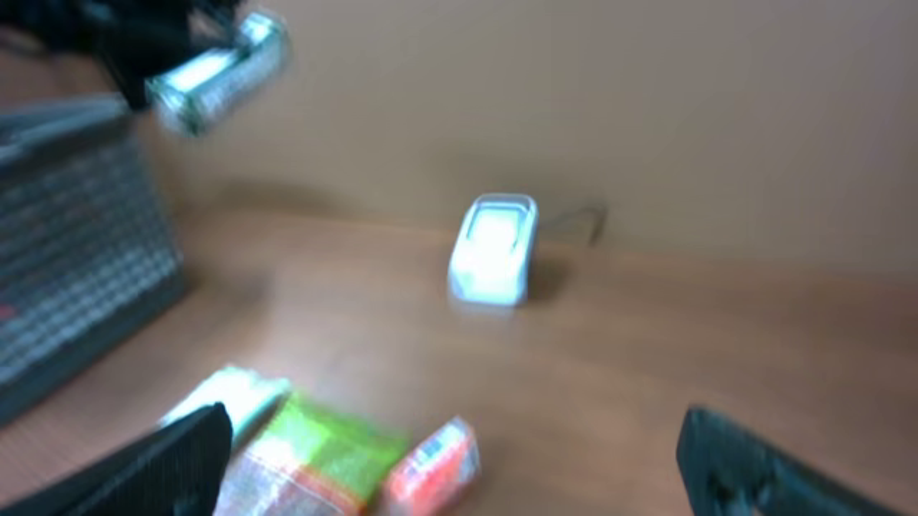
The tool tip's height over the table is 30 centimeters.
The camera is 38 centimeters above the table.
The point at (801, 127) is 18 centimeters above the table.
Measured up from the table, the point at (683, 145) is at 16 centimeters.
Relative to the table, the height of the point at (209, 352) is 0 centimeters.
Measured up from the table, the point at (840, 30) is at 27 centimeters.
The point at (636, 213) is 6 centimeters above the table.
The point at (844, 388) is 0 centimeters above the table.
